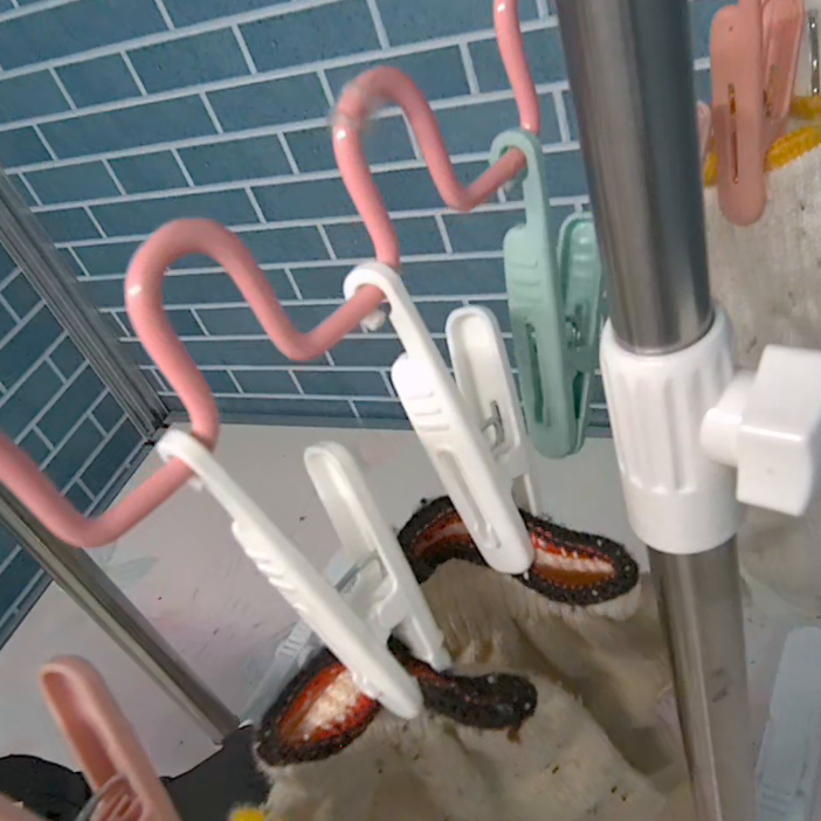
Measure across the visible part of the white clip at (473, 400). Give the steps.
True size ≈ 2.8 cm
Opposite edges: (414, 431), (511, 382)
Size in pixels = √((511 - 414)² + (431 - 382)²) = 109 px
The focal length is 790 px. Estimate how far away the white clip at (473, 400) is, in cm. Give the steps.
Distance = focal length × true size / size in pixels = 790 × 2.8 / 109 = 20.3 cm
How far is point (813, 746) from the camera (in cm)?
47.7
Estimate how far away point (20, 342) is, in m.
0.873
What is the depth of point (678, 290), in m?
0.141
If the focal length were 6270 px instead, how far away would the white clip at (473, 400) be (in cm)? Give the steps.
Distance = focal length × true size / size in pixels = 6270 × 2.8 / 109 = 161.1 cm
